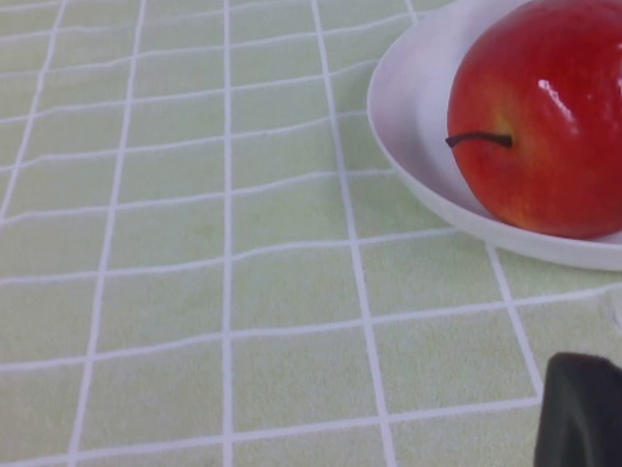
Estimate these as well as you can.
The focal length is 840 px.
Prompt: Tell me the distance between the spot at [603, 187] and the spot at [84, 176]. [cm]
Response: around 22.1 cm

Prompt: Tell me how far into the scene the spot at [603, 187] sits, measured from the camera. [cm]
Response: around 25.7 cm

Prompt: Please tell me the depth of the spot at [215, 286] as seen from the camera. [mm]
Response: around 310 mm

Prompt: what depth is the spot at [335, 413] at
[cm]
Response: around 26.2 cm

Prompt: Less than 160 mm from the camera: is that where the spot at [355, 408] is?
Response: no

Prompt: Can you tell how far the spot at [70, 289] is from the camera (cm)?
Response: around 31.9 cm

